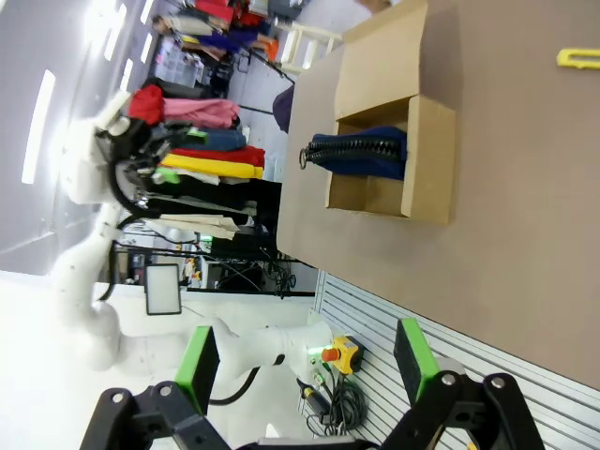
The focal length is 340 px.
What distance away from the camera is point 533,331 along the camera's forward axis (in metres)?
0.334

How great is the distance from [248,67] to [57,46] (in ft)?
10.661

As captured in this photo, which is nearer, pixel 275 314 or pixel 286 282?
pixel 275 314

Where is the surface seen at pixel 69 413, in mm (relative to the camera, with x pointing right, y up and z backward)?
(-913, -724, -987)

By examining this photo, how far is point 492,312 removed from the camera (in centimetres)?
39.7

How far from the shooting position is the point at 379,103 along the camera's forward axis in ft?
1.731

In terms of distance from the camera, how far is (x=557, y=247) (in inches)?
12.58

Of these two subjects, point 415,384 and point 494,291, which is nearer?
point 415,384

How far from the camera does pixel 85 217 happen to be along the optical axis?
197.88 inches

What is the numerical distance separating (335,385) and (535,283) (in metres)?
0.684

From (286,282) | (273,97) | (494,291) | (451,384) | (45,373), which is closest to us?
(451,384)

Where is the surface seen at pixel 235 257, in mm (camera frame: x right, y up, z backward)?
(-513, -206, -2688)

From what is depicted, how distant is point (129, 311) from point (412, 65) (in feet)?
3.625

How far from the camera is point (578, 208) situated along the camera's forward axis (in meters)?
0.294

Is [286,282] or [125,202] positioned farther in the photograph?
[286,282]

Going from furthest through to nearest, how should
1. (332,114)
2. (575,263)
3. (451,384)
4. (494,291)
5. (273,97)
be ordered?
(273,97) > (332,114) > (494,291) > (575,263) > (451,384)

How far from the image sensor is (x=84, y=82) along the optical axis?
3598 millimetres

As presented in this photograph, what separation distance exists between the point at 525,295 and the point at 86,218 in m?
6.198

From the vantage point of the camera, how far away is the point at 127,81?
6004mm

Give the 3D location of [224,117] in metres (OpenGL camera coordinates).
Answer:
(-0.479, 0.724, -2.046)

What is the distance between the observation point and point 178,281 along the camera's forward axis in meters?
1.126

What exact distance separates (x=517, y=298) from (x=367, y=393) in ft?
1.891

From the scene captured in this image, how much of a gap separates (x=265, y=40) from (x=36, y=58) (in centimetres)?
290.9
